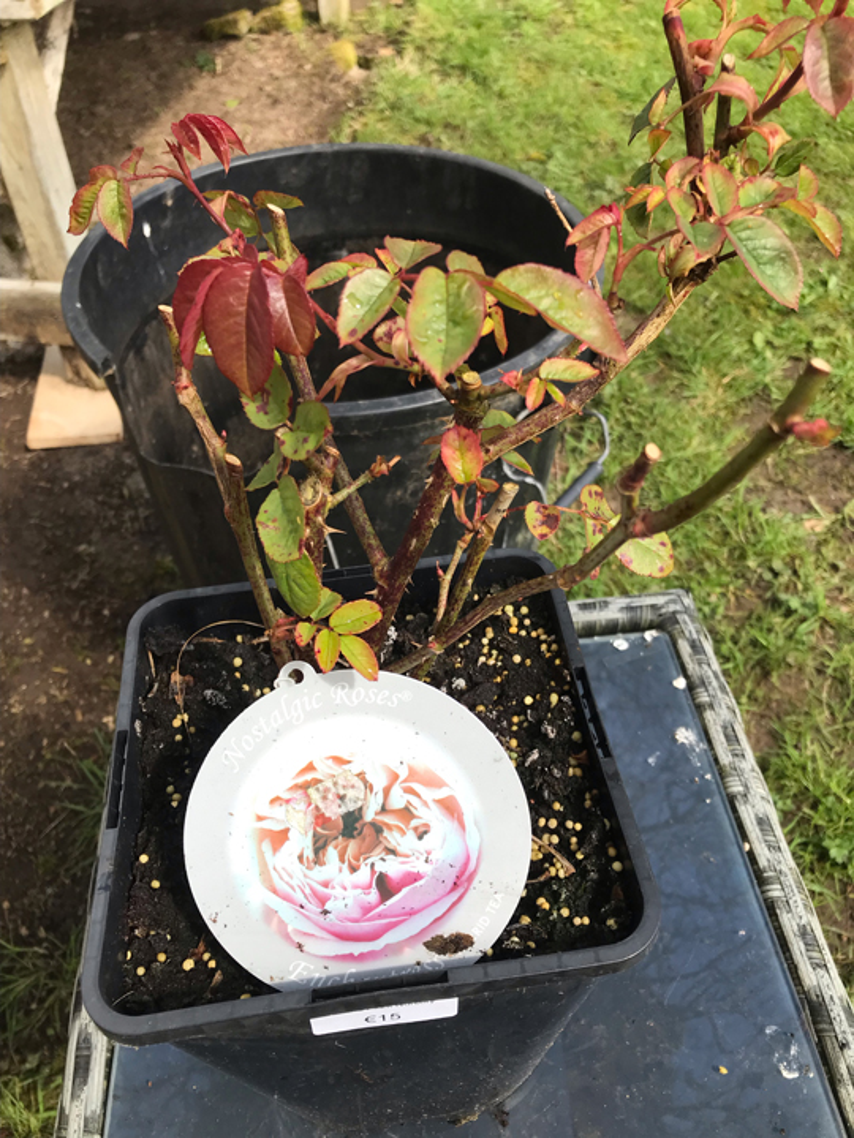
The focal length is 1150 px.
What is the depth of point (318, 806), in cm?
40.4
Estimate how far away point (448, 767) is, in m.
0.408
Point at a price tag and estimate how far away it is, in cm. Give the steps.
Position in the image: (386, 1017)
Endpoints: (312, 1026), (459, 1006)
Apparent span = sqrt((459 - 312)^2 + (1026 - 1006)^2) = 148 px
Real span ≈ 4.7 cm
Distance from the camera = focal length * real span / apparent span = 1150 * 4.7 / 148 = 36.5 cm
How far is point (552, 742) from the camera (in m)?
0.447
